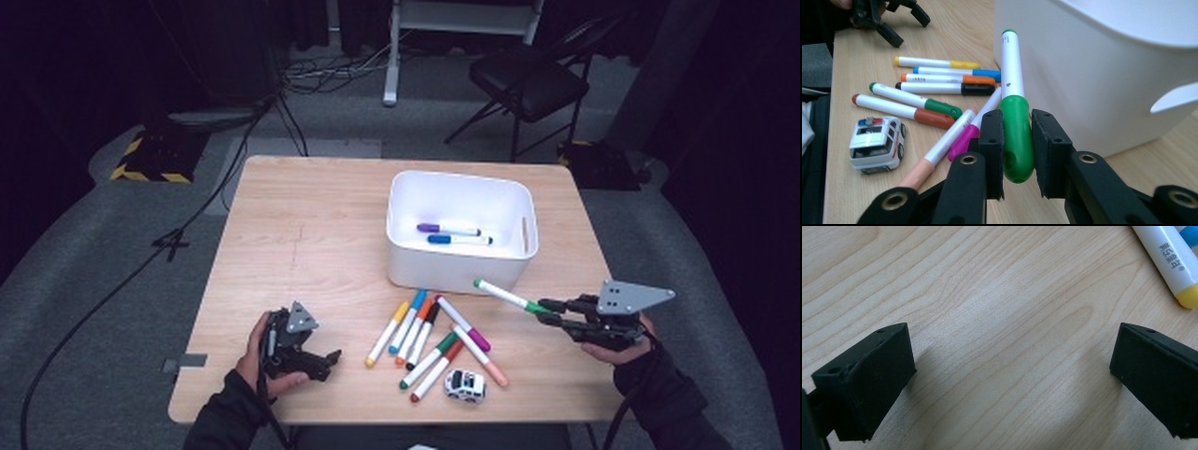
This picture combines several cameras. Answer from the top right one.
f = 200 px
[request] How far back from the lens is the spot at [1141, 66]?
[reply] 12.2 centimetres
[request] depth of the green marker near [1014, 106]
[reply] 11.8 centimetres
[request] Depth reading at the spot at [900, 99]?
[reply] 26.0 centimetres
[request] Is the spot at [1119, 14] nearer to the point the photo was taken from than the spot at [1054, 137]? (yes/no)
[reply] no
